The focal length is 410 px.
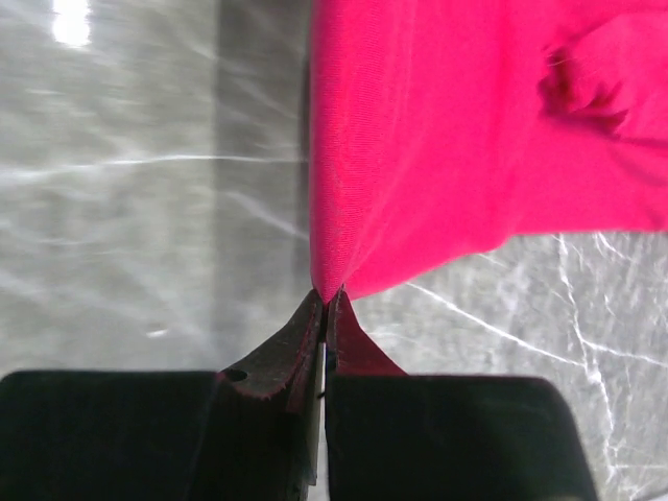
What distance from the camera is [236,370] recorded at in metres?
0.078

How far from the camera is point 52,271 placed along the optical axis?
0.191 meters

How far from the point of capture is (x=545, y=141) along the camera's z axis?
25.3cm

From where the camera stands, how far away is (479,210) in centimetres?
24.7

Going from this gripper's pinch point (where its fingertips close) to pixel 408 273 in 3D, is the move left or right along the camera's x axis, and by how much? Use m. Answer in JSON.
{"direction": "right", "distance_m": 0.046}

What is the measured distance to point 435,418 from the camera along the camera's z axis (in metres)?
0.032

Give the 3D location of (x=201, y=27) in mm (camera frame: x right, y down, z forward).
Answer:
(-64, -100, 185)

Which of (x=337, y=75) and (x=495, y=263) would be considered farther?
(x=495, y=263)

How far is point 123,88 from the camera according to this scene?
7.13 inches

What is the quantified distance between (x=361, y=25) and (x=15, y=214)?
0.170m

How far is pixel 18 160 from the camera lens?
0.573ft

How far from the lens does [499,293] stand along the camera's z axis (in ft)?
0.965

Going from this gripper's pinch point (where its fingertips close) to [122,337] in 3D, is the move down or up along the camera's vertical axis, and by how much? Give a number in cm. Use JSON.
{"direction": "down", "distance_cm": 2.7}

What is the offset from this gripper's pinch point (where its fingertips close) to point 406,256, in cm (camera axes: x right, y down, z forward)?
(4.2, -1.4, 8.8)

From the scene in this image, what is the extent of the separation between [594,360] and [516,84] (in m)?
0.260

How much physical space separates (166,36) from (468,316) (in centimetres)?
24.5

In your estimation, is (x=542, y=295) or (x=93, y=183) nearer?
(x=93, y=183)

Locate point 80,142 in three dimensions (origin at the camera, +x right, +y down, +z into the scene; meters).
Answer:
(-0.116, -0.047, 0.181)

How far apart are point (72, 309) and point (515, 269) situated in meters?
0.273

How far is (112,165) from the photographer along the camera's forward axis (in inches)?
7.39

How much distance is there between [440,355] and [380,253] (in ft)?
0.355

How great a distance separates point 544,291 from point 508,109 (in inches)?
5.86

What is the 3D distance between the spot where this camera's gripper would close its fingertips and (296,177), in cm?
9.2

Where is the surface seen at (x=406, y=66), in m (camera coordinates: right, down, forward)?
(0.031, -0.088, 0.198)

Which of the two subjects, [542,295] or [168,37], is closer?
[168,37]

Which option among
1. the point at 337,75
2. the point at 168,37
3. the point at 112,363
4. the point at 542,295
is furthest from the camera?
the point at 542,295

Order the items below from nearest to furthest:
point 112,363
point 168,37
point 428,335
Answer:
point 168,37 < point 112,363 < point 428,335
